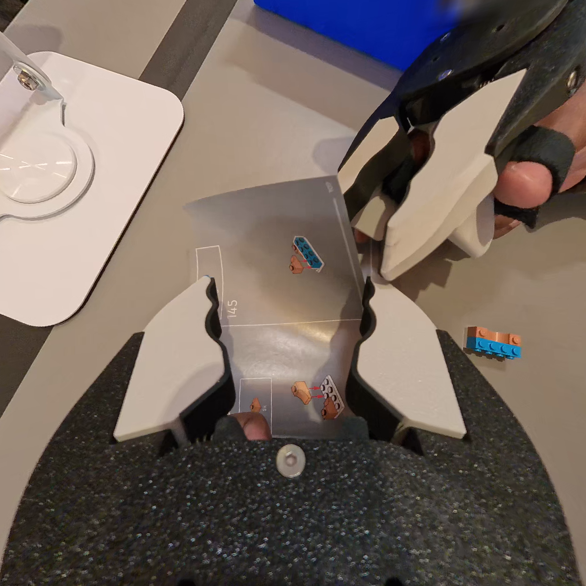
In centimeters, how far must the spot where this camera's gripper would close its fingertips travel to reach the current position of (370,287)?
4.7

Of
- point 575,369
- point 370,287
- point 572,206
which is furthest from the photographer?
point 572,206

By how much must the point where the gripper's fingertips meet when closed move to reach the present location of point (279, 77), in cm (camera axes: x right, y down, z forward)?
(-1.2, -19.6, 9.1)

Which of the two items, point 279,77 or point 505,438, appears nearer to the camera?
point 505,438

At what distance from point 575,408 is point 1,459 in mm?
410

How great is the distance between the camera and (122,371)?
0.07m

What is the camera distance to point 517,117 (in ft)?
0.28

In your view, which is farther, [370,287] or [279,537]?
[370,287]

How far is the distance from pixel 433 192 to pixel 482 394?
74mm

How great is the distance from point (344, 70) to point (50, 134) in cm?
26.8

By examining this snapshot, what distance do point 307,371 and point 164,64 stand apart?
0.31 m

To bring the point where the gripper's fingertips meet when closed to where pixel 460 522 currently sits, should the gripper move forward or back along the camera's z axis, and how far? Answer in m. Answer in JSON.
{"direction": "back", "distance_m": 0.102}

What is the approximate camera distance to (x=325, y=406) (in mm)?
149

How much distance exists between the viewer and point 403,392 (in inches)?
2.65

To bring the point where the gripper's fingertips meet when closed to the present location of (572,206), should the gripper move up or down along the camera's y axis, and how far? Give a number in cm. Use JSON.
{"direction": "up", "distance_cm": 6.6}

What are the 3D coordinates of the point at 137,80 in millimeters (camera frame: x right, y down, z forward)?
(-146, -199, 230)

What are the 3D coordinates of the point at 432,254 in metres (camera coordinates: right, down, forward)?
(0.115, -0.032, 0.203)

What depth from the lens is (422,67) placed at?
0.14m

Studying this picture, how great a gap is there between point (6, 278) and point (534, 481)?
0.31 meters

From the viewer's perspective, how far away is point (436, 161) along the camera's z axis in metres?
0.10

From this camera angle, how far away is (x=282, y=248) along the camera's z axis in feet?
0.49

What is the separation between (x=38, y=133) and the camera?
0.21 meters

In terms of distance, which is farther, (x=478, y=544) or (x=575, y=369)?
(x=575, y=369)

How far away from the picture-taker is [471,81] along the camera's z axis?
0.11 m

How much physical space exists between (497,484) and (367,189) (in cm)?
13.8

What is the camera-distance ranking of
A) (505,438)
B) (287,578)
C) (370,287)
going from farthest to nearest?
1. (370,287)
2. (505,438)
3. (287,578)

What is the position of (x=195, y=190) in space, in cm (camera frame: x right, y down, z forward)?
(-8.3, -8.8, 21.0)
